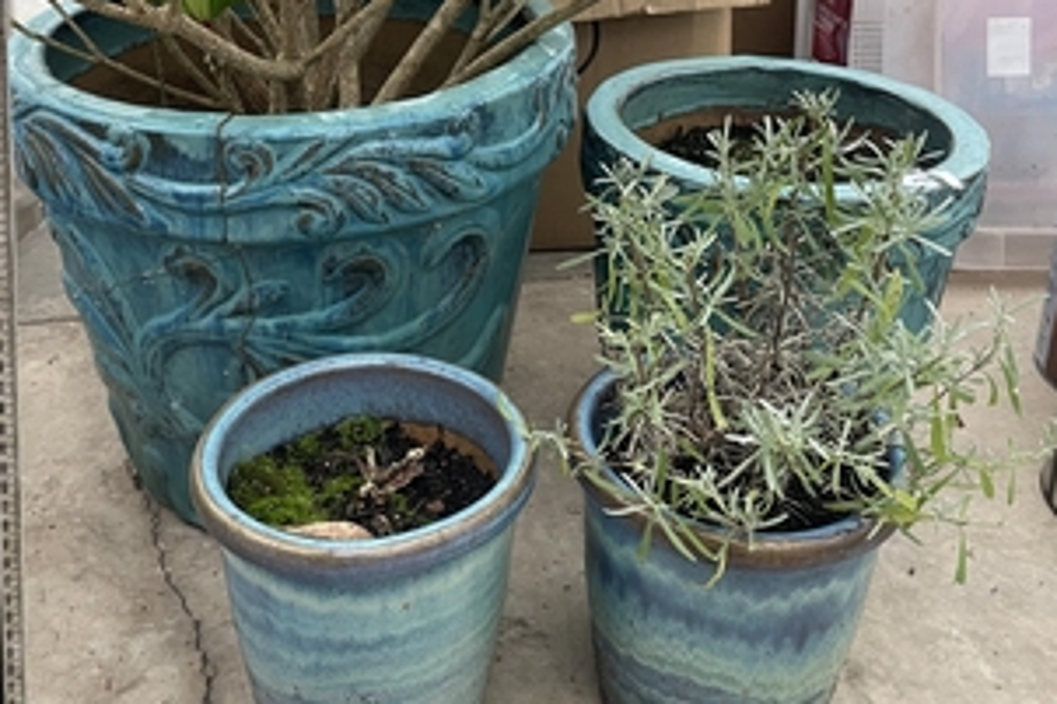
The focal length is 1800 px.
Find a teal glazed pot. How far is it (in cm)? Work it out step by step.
Pixel: (285, 229)
Edges: (68, 257), (537, 187)
Apparent span = √((537 − 68)² + (257 − 187)²) = 474 px
Real span ≈ 26.4 cm
Depth = focal length × real span ÷ apparent span = 1800 × 26.4 ÷ 474 = 100.3 cm
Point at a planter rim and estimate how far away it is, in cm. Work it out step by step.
Pixel: (302, 120)
Edges: (15, 78), (568, 57)
Apparent span = √((568 − 15)² + (78 − 57)²) = 553 px
Real span ≈ 31.8 cm
Depth = focal length × real span ÷ apparent span = 1800 × 31.8 ÷ 553 = 103.5 cm
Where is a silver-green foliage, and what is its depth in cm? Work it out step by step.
Pixel: (789, 344)
Edges: (628, 162), (960, 576)
Apparent span = √((960 − 628)² + (576 − 162)²) = 531 px
Real span ≈ 26.7 cm
Depth = focal length × real span ÷ apparent span = 1800 × 26.7 ÷ 531 = 90.5 cm
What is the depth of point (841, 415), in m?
0.904
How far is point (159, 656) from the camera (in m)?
1.013
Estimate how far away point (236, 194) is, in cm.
96.2
